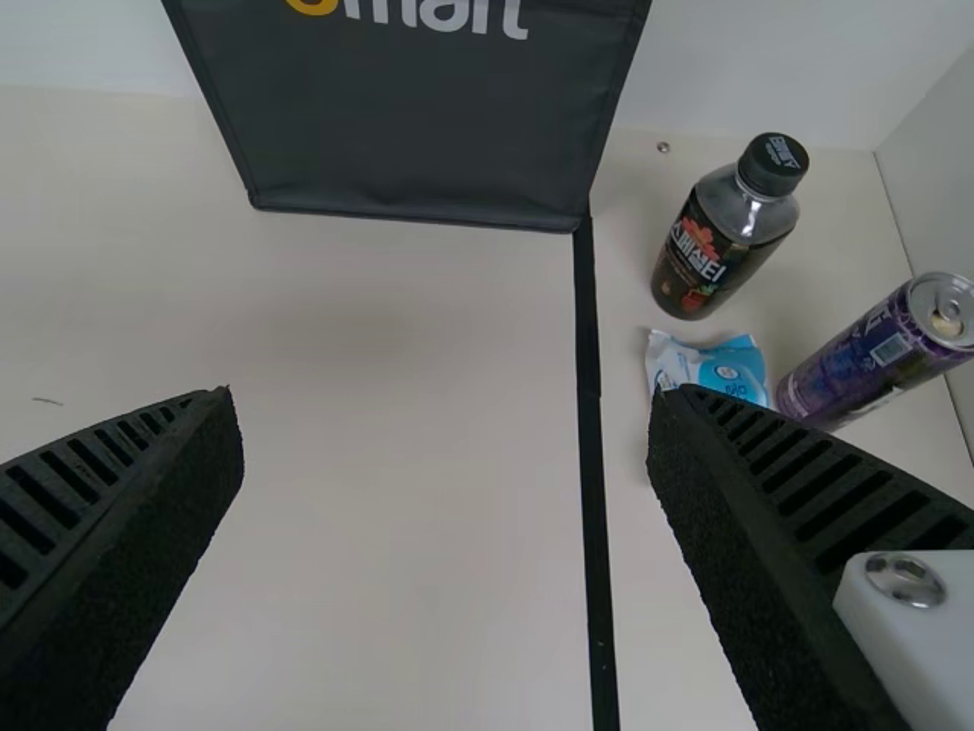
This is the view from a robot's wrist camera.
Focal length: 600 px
Along its longest axis, the bottle located at column 738, row 212 measures 6.3 inches.
Measured across, the bottle located at column 738, row 212 comes to 2.8 inches.
The segment joining the can located at column 915, row 335 and the blue-white packet located at column 728, row 366 has a length of 4.5 inches.
